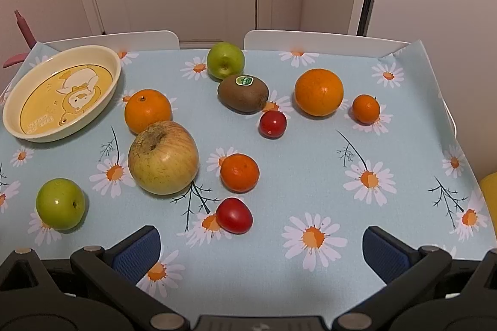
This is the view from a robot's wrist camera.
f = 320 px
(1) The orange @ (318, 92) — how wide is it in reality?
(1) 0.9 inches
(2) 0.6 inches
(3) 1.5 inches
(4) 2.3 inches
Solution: (4)
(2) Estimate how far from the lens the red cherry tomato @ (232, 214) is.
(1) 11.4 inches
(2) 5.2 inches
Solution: (1)
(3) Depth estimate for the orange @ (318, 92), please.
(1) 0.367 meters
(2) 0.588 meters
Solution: (1)
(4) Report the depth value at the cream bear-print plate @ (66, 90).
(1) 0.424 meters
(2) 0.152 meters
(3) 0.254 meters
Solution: (1)
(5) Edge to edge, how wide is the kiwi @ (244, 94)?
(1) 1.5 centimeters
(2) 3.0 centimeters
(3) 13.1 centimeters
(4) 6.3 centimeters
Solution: (4)
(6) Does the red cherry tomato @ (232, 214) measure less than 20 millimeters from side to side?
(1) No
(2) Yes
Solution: (1)
